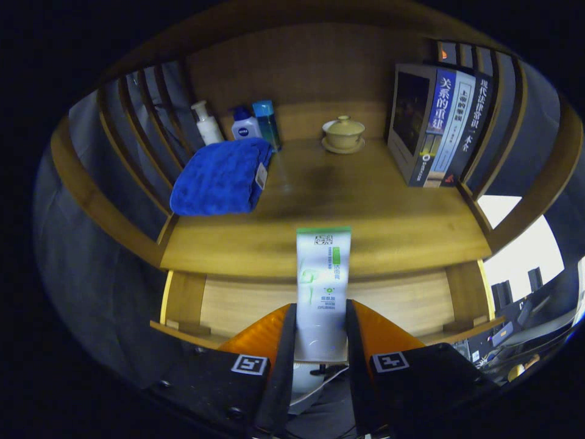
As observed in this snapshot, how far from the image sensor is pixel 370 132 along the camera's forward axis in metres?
0.42

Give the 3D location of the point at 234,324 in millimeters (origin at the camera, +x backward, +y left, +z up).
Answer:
(-330, 123, -232)

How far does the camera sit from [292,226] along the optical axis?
0.30m

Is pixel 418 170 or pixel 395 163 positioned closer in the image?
pixel 418 170

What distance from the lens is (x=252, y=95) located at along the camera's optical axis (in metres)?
0.37

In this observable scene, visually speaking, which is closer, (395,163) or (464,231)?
(464,231)

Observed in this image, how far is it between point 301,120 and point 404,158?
26.2 centimetres

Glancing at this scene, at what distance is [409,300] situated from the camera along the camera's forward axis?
289mm

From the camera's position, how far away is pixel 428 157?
241 mm

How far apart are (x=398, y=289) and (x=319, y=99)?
48.8 cm

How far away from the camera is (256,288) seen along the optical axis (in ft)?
1.22

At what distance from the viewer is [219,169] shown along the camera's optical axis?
13.76 inches

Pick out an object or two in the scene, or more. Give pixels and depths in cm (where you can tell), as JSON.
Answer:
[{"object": "green band", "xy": [324, 230]}, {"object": "saucer", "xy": [343, 149], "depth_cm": 38.7}, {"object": "wooden countertop", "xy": [352, 207], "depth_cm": 30.1}, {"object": "folded blue towel", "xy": [221, 177], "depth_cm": 33.7}, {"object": "pulled-out drawer", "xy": [413, 302], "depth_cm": 28.5}]

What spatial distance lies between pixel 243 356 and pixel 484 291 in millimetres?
322

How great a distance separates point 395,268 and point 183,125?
0.54m

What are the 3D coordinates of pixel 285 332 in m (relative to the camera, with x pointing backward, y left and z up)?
(-0.100, 0.007, -0.076)

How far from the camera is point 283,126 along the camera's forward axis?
444 millimetres

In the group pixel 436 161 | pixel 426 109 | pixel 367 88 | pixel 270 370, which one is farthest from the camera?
pixel 367 88
